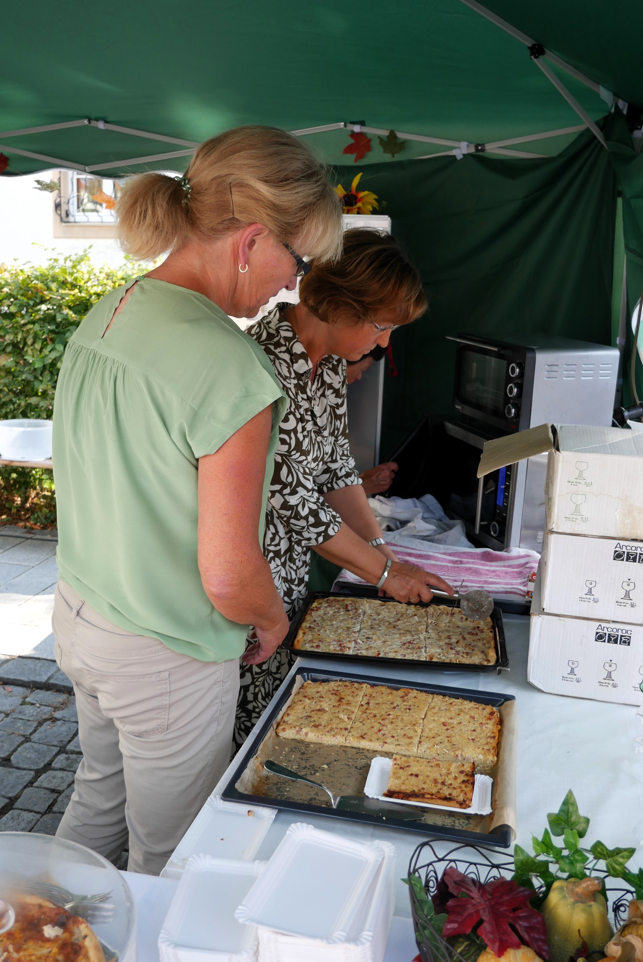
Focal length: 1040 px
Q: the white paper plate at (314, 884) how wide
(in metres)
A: 0.15
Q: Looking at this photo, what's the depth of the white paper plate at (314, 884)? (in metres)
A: 1.25
